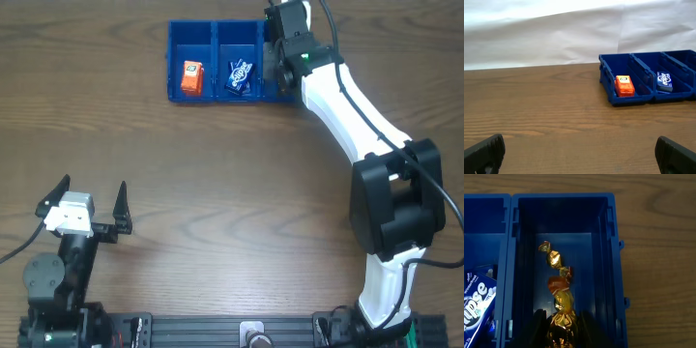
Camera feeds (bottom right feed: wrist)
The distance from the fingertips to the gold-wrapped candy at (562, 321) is 16 mm.
